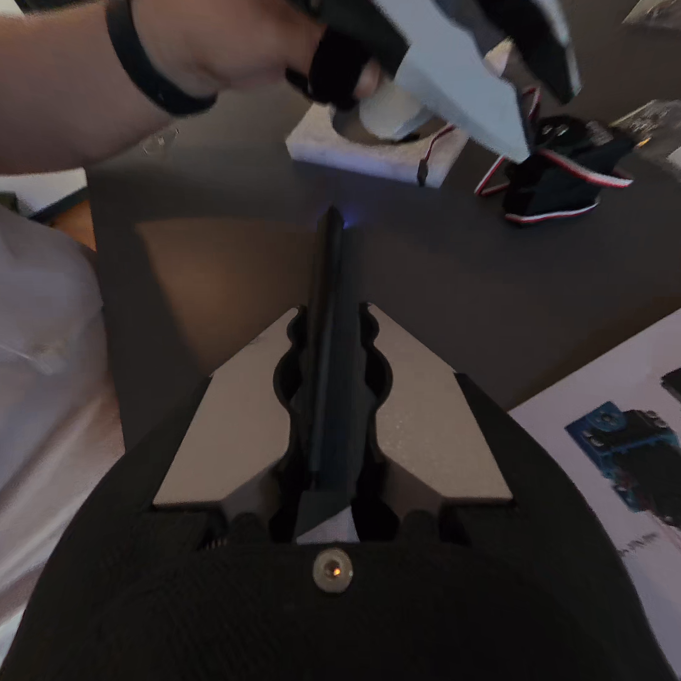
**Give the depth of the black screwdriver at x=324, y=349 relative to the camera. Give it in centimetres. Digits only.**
14.9

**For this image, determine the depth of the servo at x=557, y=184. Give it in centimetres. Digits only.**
15.7

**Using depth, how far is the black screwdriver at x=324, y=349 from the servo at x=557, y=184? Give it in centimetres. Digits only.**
13.4

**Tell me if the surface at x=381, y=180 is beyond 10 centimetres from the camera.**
yes

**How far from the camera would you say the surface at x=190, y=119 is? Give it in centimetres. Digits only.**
30.0

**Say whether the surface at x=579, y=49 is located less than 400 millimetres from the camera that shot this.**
yes

